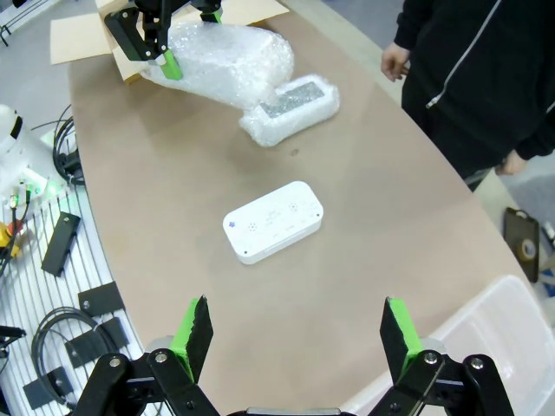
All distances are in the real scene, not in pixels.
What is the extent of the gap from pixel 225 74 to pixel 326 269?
11.96 inches

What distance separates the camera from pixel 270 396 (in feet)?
1.26

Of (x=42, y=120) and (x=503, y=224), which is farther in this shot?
(x=42, y=120)

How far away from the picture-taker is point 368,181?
50.5cm

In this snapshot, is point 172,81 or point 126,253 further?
point 126,253

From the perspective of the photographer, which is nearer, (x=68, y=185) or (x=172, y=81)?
(x=172, y=81)

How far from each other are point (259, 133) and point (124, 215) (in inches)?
10.37

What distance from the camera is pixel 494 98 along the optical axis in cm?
46.9

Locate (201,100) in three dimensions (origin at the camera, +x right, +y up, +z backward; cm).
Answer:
(-14.9, 22.5, -57.5)

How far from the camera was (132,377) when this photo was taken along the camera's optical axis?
0.286 feet

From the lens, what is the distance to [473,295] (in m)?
0.43

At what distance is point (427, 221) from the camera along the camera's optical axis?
47.8 cm

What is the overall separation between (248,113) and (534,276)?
1736 mm

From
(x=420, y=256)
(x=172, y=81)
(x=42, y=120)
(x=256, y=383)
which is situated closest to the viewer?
(x=172, y=81)

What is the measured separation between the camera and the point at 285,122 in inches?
19.44

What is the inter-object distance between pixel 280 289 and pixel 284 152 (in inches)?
9.03

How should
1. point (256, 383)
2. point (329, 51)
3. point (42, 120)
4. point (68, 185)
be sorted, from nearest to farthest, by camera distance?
point (256, 383), point (329, 51), point (68, 185), point (42, 120)

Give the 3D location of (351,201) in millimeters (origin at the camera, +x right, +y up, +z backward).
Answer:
(117, 22, -491)

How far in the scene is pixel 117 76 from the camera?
24.17 inches

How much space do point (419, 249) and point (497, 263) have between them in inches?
6.33

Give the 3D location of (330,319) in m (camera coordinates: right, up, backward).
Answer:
(0.075, -0.146, -0.425)

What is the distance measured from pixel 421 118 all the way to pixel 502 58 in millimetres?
296

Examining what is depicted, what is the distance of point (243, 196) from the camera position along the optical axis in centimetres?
49.7
